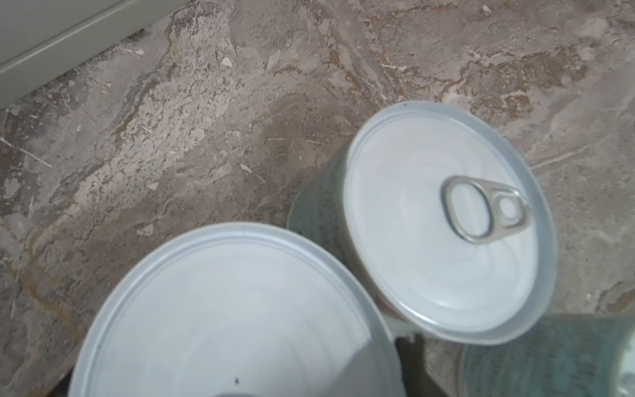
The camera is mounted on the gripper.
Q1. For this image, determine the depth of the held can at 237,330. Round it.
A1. about 8 cm

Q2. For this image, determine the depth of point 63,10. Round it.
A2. about 12 cm

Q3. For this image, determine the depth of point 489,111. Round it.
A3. about 24 cm

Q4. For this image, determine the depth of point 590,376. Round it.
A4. about 14 cm

